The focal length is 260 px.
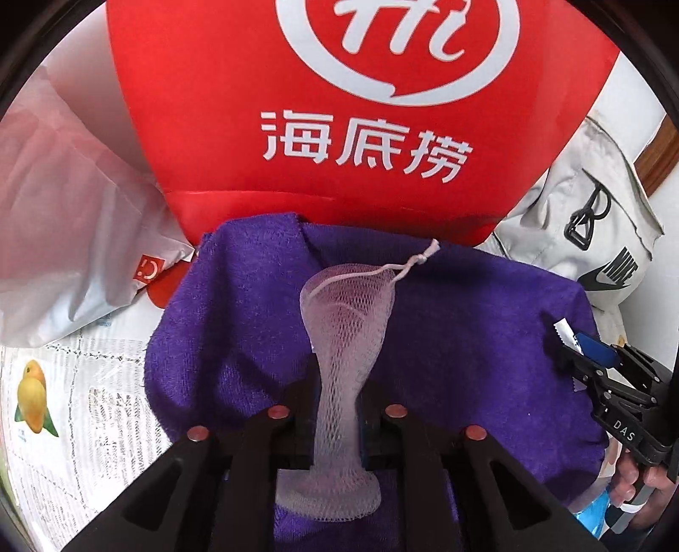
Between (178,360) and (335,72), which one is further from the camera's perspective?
(178,360)

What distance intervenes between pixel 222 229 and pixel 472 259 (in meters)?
0.159

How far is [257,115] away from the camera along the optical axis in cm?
8.4

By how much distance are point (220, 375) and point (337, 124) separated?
12.8 cm

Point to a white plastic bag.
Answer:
(63, 234)

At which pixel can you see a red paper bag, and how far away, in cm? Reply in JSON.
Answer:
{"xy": [211, 127], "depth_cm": 8.6}

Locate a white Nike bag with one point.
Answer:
[602, 237]

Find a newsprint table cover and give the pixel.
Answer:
[85,403]

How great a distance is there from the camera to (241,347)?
0.133 m

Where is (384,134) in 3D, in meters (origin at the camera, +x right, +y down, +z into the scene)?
(0.021, -0.068, 0.094)

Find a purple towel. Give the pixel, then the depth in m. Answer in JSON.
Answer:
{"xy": [238, 339], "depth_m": 0.133}

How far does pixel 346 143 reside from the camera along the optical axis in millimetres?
100

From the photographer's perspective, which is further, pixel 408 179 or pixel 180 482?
pixel 408 179

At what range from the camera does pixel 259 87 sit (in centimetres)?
7.2

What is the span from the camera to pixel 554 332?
182 mm

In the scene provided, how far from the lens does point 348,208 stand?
5.49 inches

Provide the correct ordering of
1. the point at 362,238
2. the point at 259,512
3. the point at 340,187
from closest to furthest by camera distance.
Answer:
the point at 259,512
the point at 340,187
the point at 362,238

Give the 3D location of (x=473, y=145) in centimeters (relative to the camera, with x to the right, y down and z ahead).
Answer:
(6.4, -7.0, 9.4)

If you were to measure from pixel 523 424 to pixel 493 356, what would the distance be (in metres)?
0.066

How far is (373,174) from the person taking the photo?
11.6 centimetres

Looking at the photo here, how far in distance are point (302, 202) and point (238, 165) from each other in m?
0.040

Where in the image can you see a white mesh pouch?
(348, 309)

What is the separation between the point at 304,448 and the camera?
6.4 cm
